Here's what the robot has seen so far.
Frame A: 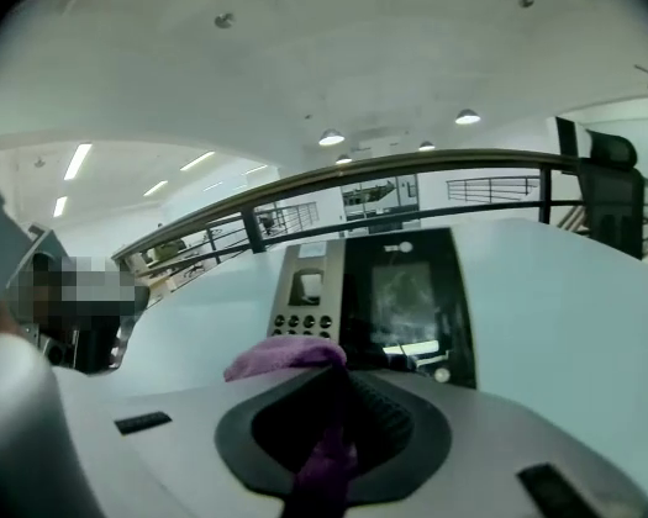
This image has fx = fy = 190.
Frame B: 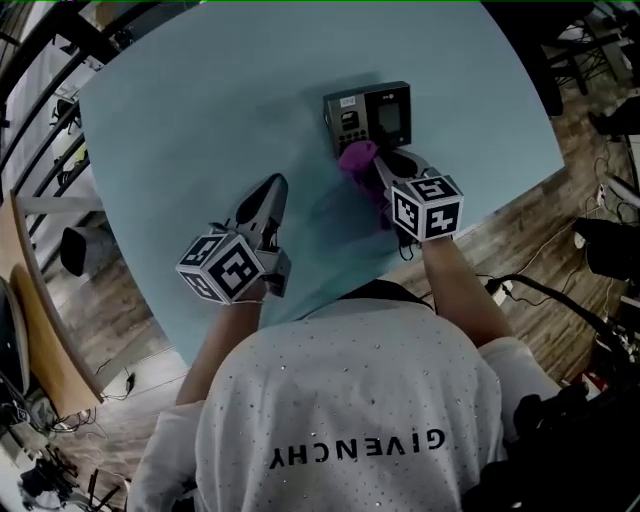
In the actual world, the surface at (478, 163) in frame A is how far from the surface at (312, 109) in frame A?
4.32 m
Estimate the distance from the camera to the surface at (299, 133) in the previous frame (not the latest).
4.39 m
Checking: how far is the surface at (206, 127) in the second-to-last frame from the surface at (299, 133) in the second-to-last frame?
2.69 m
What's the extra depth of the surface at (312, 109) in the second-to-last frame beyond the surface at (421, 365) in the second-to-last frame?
3.48 m
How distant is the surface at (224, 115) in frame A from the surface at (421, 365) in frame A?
3.72 m
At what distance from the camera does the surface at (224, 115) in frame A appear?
2.42 m
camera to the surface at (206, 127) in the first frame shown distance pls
2.30 m
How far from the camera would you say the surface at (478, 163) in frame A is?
0.56 m
